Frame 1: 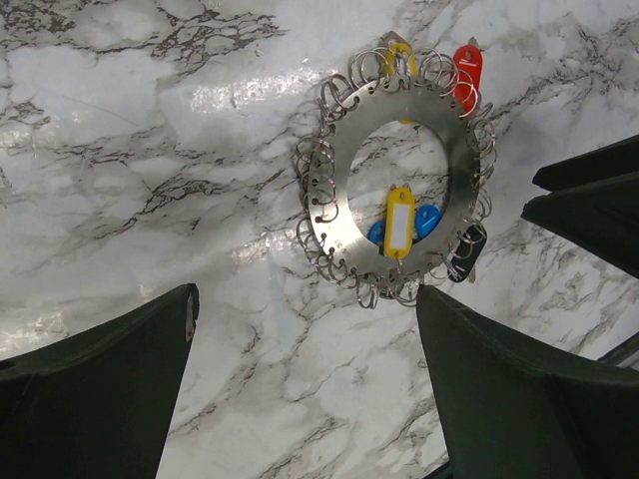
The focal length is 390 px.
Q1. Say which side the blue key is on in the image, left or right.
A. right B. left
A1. A

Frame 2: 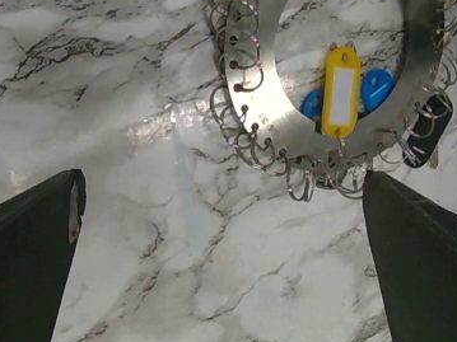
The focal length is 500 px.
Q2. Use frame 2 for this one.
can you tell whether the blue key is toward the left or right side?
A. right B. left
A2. A

